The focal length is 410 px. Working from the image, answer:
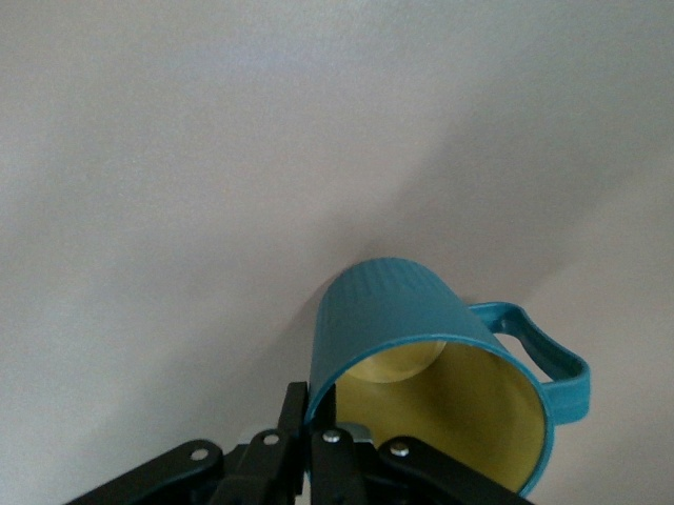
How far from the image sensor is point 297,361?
0.816ft

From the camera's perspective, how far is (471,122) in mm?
212

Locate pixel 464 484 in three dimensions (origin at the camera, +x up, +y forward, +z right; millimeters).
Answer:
(-54, 94, 29)

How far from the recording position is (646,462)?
11.91 inches

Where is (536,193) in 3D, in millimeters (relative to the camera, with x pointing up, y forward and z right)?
(34, 228, 111)

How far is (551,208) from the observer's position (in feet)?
0.759

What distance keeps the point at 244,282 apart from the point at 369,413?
0.097 metres

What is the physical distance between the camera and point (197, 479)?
0.102 meters

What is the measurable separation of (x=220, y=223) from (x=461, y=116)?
0.138m

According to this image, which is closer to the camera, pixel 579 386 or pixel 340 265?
pixel 579 386

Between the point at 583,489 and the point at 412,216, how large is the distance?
260 millimetres

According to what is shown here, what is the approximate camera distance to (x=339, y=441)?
115 mm

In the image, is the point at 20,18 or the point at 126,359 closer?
the point at 20,18

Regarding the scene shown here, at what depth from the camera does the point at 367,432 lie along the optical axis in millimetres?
137

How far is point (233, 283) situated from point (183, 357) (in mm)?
58

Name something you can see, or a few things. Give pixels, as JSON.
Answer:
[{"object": "cup", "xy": [431, 367]}]

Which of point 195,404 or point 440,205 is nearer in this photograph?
point 440,205

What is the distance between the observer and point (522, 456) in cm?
14.5
